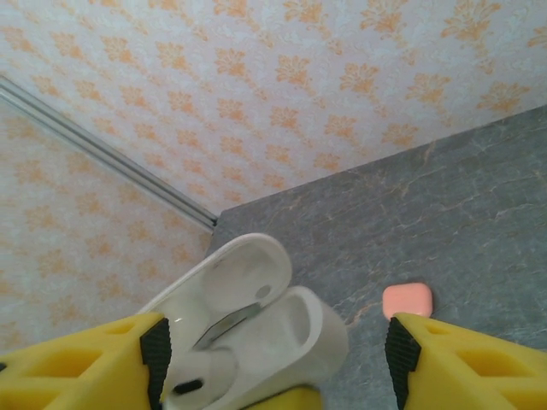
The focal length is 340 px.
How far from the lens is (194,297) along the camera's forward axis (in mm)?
107

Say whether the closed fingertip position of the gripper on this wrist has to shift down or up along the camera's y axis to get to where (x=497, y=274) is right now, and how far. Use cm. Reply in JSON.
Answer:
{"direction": "down", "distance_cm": 4.4}

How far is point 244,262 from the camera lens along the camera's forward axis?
102 mm

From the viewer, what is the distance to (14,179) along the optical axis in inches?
25.40

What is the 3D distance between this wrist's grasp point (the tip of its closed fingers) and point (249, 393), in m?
0.02

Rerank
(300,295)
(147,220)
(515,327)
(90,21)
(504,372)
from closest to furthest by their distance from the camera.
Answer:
(504,372) → (300,295) → (515,327) → (90,21) → (147,220)

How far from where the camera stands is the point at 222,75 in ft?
1.71

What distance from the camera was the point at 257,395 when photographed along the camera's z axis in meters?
0.10

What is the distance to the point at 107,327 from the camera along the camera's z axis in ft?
0.26

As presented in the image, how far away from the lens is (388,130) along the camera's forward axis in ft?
1.74

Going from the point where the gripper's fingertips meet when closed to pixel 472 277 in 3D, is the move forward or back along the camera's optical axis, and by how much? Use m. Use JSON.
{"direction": "forward", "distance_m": 0.287}

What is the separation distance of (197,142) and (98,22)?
257mm

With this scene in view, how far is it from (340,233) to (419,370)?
1.608 ft

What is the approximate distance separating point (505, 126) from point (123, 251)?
30.17 inches

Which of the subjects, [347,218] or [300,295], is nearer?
[300,295]

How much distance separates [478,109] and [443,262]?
0.730ft

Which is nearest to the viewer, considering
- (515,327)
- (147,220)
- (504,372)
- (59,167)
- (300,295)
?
(504,372)

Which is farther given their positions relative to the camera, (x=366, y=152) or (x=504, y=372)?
(x=366, y=152)

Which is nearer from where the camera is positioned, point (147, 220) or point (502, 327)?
point (502, 327)

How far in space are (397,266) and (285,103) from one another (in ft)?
0.98

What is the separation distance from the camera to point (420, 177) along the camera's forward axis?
50.7 centimetres

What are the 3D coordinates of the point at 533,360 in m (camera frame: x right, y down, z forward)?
(0.050, 0.031, 0.064)

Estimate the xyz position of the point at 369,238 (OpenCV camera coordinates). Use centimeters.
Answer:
(14.2, 5.6, 51.1)

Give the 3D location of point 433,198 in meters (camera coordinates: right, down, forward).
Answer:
(0.222, -0.005, 0.470)

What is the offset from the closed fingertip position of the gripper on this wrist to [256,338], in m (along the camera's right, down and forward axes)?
(-0.007, 0.007, 0.010)

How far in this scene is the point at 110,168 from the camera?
30.72 inches

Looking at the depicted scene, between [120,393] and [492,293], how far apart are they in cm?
39.7
